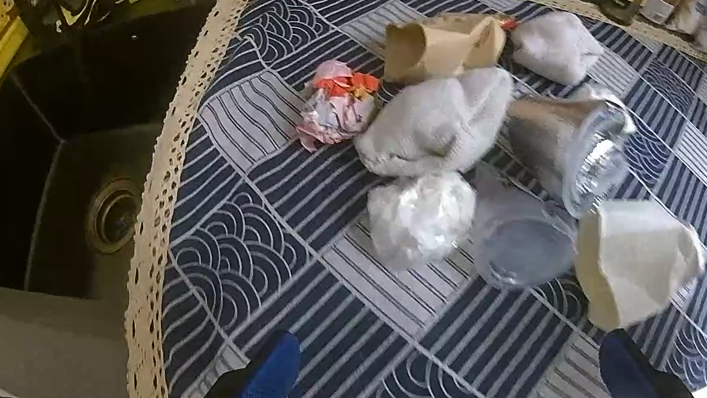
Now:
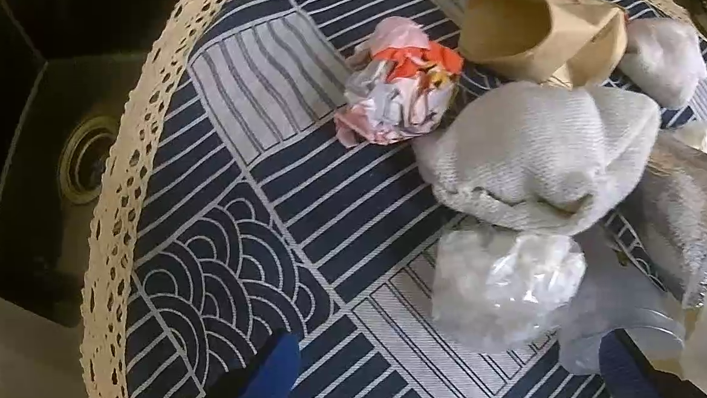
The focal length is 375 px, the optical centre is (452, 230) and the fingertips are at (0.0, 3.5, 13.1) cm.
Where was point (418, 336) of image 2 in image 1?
[370, 270]
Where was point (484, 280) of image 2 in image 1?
[397, 207]
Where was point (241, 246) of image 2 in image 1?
[244, 222]
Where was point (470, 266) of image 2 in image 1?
[388, 202]
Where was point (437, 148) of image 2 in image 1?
[364, 137]
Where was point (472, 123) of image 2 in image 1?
[382, 116]
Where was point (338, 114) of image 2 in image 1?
[298, 128]
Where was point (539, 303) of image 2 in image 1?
[438, 218]
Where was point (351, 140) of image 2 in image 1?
[311, 145]
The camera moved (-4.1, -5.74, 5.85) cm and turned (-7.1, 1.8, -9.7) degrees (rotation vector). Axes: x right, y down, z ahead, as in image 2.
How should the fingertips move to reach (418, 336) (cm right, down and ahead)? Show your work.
Match in image 1: (370, 270)
Lens distortion: small
Corrected for the turn = (370, 270) rotated by (7.1, -1.8, 9.7) degrees = (356, 208)
Shift in y = 208 - 336 = -128 px
Pixels from centre = 208 - 230 = -22 px
Depth = (focal length * move down - pixels from centre * move ahead) / shift = (375 * (-5.74) - (-22) * 5.85) / (-128) = (-2152.5 - (-128.7)) / (-128) = -2023.8 / (-128) = 15.8 cm
Right of the camera = (x - centre x) * depth / focal length = (418 - 452) * 15.8 / 375 = -1.4 cm
Down from the camera = (y - centre y) * depth / focal length = (336 - 230) * 15.8 / 375 = 4.5 cm
Offset = (right, down, depth) - fingertips = (-1.4, 4.5, 15.8) - (0.0, 3.5, 13.1) = (-1.4, 1.0, 2.7) cm
Between the fingers? no
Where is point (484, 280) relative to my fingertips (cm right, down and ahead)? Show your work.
Match in image 1: (397, 207)
Lens distortion: small
Corrected for the turn = (397, 207) rotated by (7.1, -1.8, 9.7) degrees = (393, 150)
Shift in y = 150 - 280 = -130 px
Pixels from centre = 150 - 230 = -80 px
Depth = (focal length * move down - pixels from centre * move ahead) / shift = (375 * (-5.74) - (-80) * 5.85) / (-130) = (-2152.5 - (-468)) / (-130) = -1684.5 / (-130) = 13.0 cm
Right of the camera = (x - centre x) * depth / focal length = (484 - 452) * 13.0 / 375 = 1.1 cm
Down from the camera = (y - centre y) * depth / focal length = (280 - 230) * 13.0 / 375 = 1.7 cm
Offset = (right, down, depth) - fingertips = (1.1, 1.7, 13.0) - (0.0, 3.5, 13.1) = (1.1, -1.8, -0.1) cm
Between the fingers? maybe
